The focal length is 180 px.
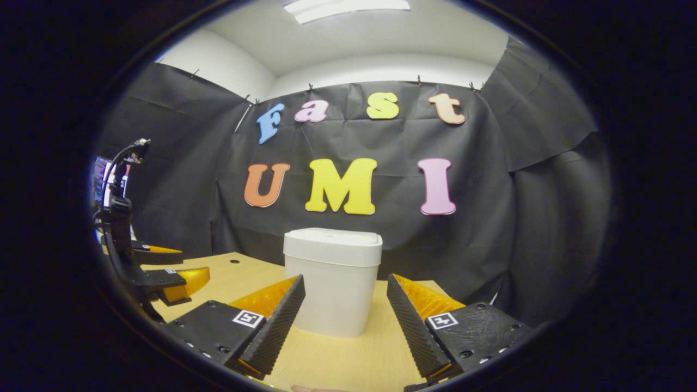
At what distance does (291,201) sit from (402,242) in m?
0.61

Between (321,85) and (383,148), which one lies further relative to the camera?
(321,85)

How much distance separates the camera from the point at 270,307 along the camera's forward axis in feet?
0.28

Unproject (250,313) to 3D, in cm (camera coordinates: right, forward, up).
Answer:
(-5.7, 6.6, -7.2)

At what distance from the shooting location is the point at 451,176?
71.0cm

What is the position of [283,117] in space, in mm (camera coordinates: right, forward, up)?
(-466, 1025, 664)

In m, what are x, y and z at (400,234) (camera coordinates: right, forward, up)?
(0.224, 0.750, -0.167)

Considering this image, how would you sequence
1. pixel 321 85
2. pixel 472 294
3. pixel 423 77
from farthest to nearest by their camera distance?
1. pixel 321 85
2. pixel 423 77
3. pixel 472 294

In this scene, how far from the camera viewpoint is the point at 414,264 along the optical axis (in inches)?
28.69

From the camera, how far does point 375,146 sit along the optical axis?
2.814 ft

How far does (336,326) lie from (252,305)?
33.8cm

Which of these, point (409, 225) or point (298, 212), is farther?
point (298, 212)

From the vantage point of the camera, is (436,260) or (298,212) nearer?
(436,260)

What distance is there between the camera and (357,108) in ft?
3.03

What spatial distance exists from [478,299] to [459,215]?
53.5 centimetres

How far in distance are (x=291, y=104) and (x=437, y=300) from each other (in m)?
1.40

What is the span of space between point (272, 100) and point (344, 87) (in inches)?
24.15

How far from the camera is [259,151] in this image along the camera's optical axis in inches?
39.31

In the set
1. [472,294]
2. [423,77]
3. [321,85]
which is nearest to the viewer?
[472,294]

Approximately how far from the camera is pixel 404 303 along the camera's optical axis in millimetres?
99

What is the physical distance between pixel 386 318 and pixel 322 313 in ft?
0.79

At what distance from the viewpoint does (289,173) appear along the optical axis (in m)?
0.93

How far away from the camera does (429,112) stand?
79.2 centimetres
